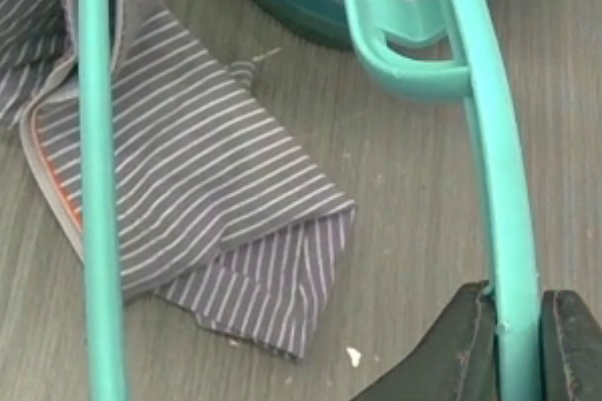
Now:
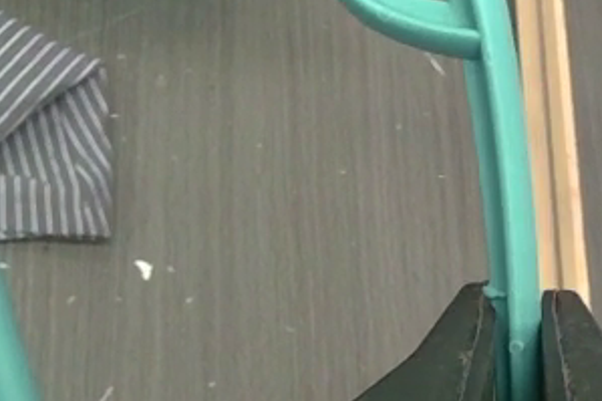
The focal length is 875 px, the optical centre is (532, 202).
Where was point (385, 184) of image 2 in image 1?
[574, 289]
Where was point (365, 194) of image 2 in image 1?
hidden
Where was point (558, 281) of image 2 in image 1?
out of view
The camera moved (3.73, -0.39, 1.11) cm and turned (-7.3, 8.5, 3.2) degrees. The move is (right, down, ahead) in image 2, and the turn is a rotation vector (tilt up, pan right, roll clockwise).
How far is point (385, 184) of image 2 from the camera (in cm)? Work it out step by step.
Same point in image 1: (574, 289)
Lens distortion: small
With the camera's turn undone = (574, 289) rotated by (7.3, -8.5, -3.2) degrees = (446, 178)
Disparity in x = 446 - 385 = 61 px
Pixels from centre = 446 - 532 = -86 px
Depth = (focal length * move right - pixels from centre * move ahead) / disparity = (875 * 3.73 - (-86) * 1.11) / 61 = (3263.75 - (-95.46)) / 61 = 3359.21 / 61 = 55.1 cm
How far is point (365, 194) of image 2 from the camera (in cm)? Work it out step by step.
Same point in image 1: hidden, so can't triangulate
Estimated depth ~ 53.6 cm
